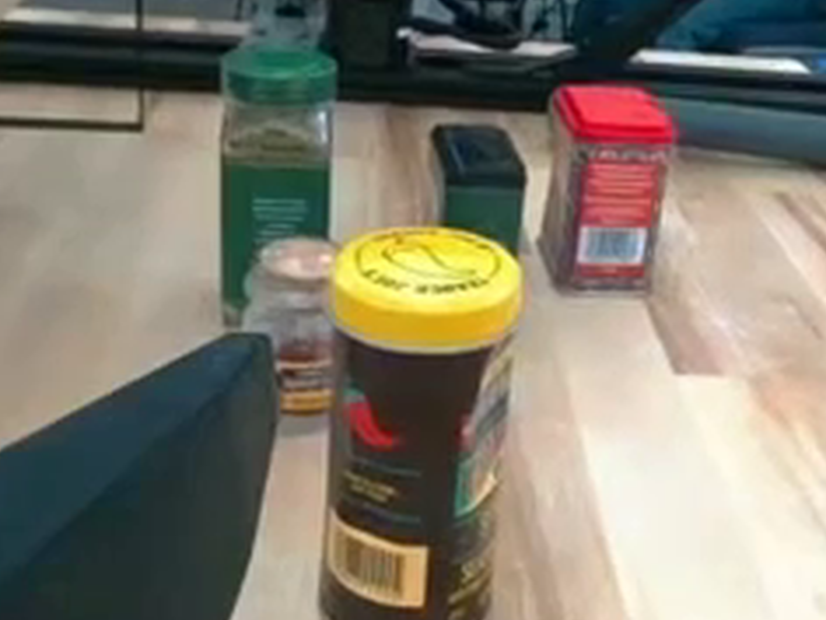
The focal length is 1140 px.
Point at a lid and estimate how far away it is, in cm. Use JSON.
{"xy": [428, 288], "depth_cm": 27.8}
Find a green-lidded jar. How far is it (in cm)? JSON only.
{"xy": [278, 78], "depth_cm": 43.2}
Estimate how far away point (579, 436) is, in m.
0.421
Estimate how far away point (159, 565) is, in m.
0.081
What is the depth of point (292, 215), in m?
0.452
